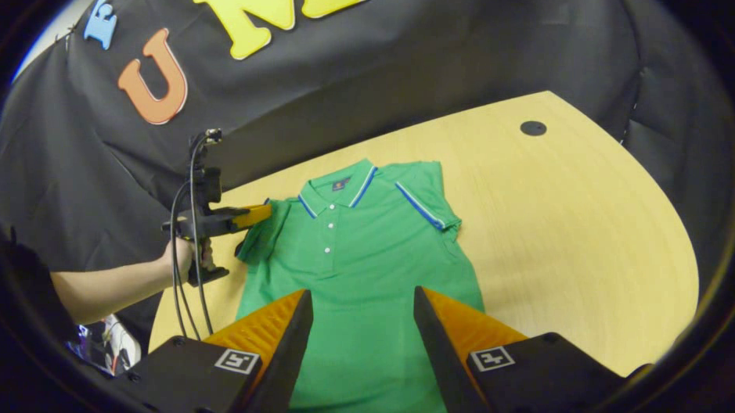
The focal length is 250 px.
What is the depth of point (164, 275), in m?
0.257
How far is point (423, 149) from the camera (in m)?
0.494
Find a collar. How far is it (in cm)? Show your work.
Location: (317, 197)
Opposite edges: (302, 205), (373, 177)
Span in the image = sqrt((373 - 302)^2 + (205 - 177)^2) = 76 px
Real span ≈ 15.7 cm
Depth = focal length * real span / span in the image = 250 * 15.7 / 76 = 51.6 cm
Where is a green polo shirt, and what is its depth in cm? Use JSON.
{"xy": [355, 242], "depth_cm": 37.1}
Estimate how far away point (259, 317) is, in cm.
11.1
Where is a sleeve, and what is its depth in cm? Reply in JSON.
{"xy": [254, 252], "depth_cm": 44.8}
